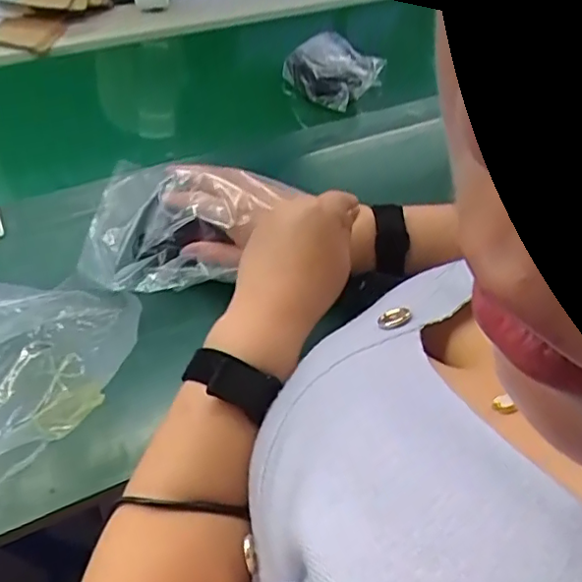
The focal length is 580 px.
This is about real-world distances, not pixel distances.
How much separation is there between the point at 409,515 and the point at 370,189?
0.626 metres

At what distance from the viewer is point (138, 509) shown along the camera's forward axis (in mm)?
292

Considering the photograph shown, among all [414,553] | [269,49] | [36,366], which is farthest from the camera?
[269,49]

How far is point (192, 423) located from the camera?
1.001 ft

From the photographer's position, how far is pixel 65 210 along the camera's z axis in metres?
0.532

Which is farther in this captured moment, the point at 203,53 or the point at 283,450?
the point at 203,53

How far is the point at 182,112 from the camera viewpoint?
0.934m

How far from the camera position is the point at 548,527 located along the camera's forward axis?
0.159 m

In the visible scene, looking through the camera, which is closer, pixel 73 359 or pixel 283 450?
pixel 283 450

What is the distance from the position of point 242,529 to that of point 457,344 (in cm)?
14.7

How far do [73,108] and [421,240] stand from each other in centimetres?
72.5

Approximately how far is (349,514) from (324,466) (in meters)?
0.030

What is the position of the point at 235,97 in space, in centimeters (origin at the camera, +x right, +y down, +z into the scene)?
(-10.1, -35.3, 105.5)

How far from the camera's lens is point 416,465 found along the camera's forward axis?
0.670 ft

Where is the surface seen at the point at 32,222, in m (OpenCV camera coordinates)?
(-0.232, -0.062, 0.520)

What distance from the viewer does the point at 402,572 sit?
0.166 m

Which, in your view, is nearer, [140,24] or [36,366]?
[36,366]

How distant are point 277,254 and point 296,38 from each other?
0.967 m

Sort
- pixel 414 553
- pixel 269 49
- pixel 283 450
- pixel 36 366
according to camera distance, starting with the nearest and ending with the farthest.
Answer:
pixel 414 553
pixel 283 450
pixel 36 366
pixel 269 49

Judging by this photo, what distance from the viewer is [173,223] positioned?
459 millimetres

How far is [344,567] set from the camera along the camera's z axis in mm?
172

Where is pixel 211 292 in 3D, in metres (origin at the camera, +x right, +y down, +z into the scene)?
(-0.063, 0.001, 0.459)
